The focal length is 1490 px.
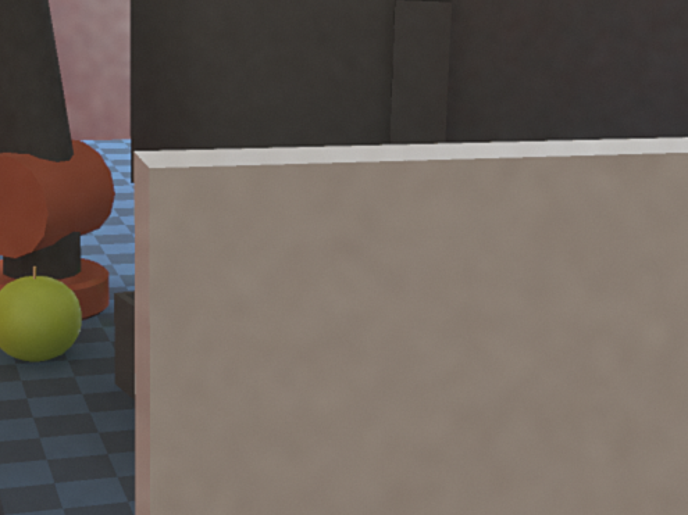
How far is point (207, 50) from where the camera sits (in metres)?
1.481

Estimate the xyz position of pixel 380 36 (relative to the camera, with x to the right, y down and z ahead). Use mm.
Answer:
(36, -219, 1475)

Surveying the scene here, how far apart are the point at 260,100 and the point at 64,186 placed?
26.0 centimetres

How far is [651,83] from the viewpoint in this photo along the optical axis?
1.483 meters

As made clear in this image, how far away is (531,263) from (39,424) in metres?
0.778

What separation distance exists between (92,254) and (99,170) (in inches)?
8.72

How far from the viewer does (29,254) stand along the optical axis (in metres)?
1.330

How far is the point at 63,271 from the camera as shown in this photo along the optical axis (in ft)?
4.406

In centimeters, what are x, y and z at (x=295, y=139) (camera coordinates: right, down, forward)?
(-4.9, -11.9, 150.3)

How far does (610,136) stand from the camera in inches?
58.93

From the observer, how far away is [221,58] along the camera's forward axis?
1483 mm

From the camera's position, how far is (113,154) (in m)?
2.085

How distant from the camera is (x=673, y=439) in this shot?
1.331ft
